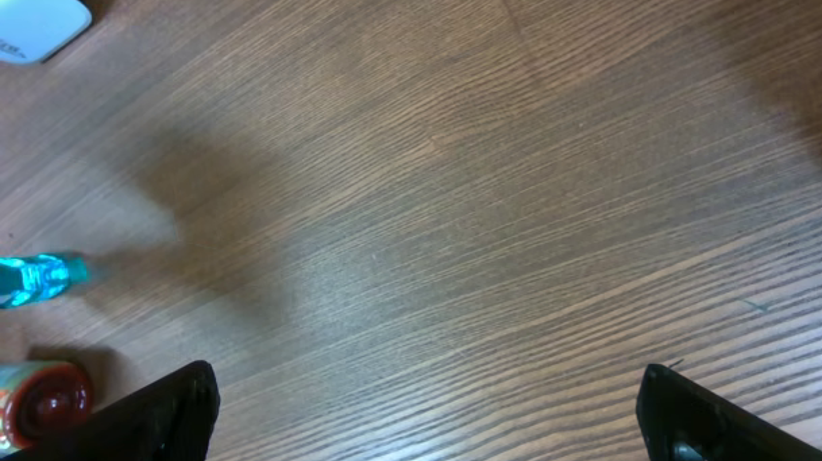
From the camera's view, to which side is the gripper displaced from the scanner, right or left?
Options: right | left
right
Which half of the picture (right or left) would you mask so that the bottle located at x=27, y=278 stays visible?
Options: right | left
right
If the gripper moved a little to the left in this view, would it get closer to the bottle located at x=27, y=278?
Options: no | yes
yes
